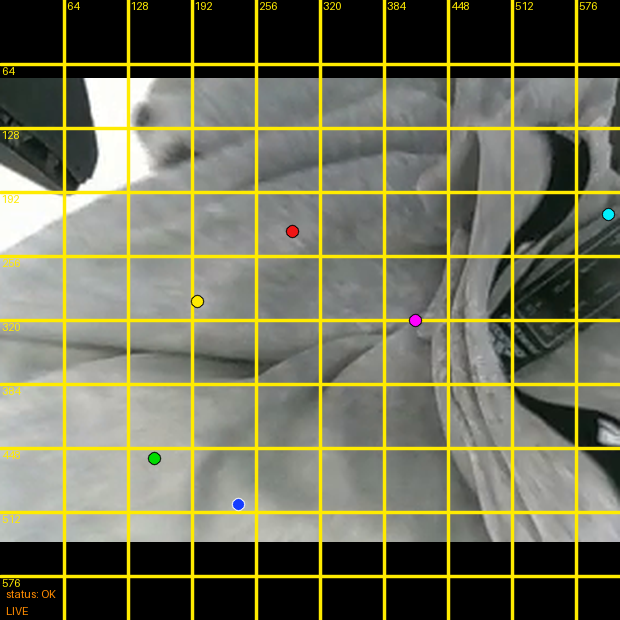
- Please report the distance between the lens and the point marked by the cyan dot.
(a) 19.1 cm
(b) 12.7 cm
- a
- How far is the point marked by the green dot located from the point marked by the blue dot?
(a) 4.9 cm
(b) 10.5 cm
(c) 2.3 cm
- c
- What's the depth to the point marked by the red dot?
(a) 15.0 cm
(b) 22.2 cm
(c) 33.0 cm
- b
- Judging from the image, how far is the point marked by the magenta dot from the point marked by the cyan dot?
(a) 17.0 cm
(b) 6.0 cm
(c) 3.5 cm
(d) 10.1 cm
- b
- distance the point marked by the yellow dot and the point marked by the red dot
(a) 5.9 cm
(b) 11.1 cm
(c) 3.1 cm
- c
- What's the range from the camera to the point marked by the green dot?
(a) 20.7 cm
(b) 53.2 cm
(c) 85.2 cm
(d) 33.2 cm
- a
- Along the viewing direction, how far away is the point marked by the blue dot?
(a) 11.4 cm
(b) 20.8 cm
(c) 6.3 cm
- b
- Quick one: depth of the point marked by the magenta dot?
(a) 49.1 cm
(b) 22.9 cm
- b
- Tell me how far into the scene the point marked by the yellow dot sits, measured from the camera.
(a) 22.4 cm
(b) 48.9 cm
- a
